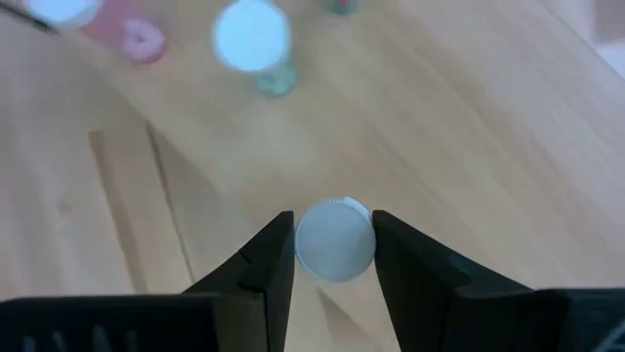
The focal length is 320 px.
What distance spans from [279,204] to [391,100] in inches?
3.31

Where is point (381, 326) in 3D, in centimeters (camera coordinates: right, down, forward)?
(4.0, 8.7, 17.8)

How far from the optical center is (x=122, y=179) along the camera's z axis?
0.226 m

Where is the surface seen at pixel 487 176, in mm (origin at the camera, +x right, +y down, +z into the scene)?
(97, 2, 172)

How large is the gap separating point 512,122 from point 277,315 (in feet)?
0.538

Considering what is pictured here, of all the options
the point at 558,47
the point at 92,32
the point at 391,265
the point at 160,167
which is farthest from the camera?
the point at 160,167

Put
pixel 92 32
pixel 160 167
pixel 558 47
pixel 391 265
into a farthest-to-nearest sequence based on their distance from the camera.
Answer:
1. pixel 160 167
2. pixel 558 47
3. pixel 92 32
4. pixel 391 265

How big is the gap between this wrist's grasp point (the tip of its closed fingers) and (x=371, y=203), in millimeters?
70

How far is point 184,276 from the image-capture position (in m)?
0.227

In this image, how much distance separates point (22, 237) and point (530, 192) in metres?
0.341

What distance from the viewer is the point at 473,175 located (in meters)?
0.172

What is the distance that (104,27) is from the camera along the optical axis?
0.138 metres

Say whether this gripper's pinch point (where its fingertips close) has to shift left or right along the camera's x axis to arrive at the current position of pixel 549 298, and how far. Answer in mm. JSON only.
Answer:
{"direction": "right", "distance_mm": 20}

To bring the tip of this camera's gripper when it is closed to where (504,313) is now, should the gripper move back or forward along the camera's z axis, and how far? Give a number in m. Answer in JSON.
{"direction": "back", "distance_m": 0.061}

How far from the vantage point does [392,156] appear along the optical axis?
174 millimetres

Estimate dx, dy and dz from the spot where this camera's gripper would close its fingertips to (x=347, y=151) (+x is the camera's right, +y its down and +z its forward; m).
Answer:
(0.010, -0.030, 0.066)

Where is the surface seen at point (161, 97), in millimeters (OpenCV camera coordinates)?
(-84, -42, 178)

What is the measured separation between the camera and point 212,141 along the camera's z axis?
0.583 feet

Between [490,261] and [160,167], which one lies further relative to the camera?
[160,167]

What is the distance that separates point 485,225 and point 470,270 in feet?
0.403

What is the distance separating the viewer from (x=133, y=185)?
22.6cm

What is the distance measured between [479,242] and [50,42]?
1.032ft

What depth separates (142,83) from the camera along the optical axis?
17.8 cm

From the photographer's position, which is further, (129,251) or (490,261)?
(129,251)

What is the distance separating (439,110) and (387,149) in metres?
0.036

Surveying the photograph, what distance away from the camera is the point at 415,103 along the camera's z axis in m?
0.172

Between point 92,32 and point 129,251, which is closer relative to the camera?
point 92,32
